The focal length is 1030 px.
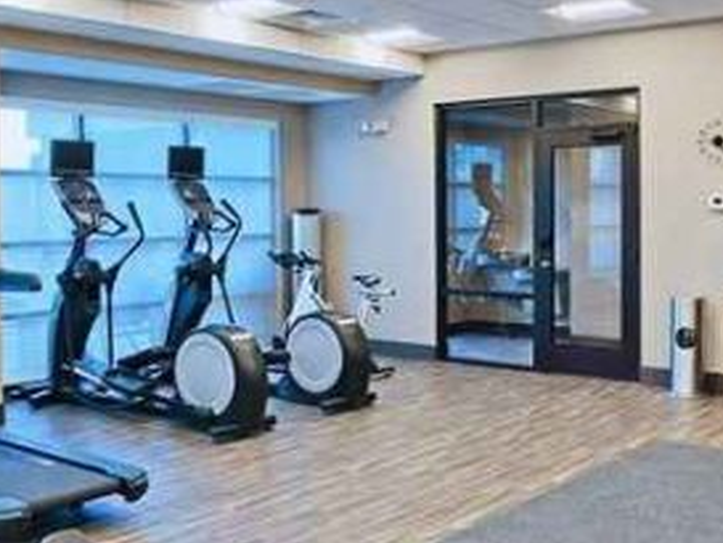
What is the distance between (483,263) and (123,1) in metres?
4.64

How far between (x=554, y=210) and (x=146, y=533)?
565 cm

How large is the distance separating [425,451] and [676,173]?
369 cm

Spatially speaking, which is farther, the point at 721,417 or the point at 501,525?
the point at 721,417

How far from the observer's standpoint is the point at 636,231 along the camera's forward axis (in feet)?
29.8

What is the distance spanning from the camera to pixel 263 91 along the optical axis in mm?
10062

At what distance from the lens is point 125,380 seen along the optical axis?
767 centimetres

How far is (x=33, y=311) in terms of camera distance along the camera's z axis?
8.60 metres

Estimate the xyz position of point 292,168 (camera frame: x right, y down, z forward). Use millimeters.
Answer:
(-758, -1117, 11022)

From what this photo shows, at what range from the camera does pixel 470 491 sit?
5.73 metres

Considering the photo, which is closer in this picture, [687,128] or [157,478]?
[157,478]

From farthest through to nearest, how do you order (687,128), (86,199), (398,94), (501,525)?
(398,94)
(687,128)
(86,199)
(501,525)

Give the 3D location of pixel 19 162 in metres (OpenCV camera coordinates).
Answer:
(-2.89, -0.92, 8.48)

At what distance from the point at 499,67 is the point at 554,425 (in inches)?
147

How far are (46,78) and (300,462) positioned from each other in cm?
422

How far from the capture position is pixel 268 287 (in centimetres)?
1102

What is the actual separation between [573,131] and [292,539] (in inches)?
219

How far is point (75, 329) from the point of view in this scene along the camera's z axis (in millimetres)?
7835

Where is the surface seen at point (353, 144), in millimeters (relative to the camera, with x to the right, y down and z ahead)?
(-104, -1343, 10825)

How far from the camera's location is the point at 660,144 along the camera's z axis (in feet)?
29.1

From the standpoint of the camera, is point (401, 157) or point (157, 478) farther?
point (401, 157)

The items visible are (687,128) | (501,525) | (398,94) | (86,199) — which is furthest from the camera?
(398,94)

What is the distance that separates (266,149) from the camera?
11.0 m
